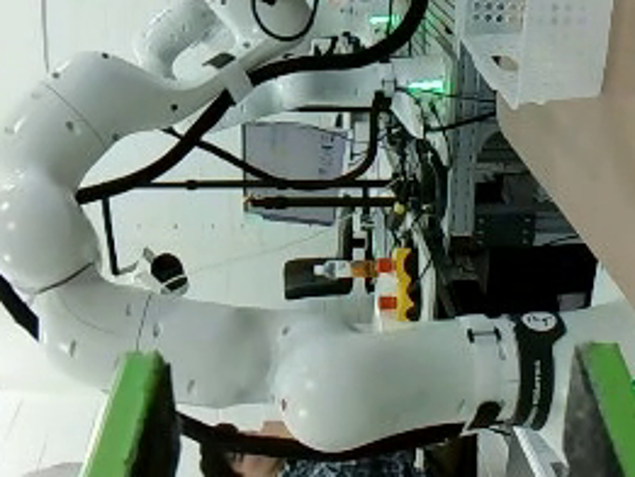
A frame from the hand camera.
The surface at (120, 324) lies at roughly 0.82 metres from the camera.
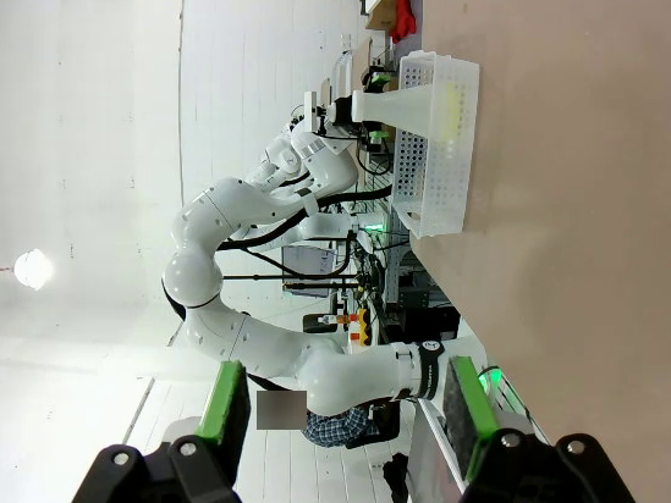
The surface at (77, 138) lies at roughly 3.89 metres from the camera.
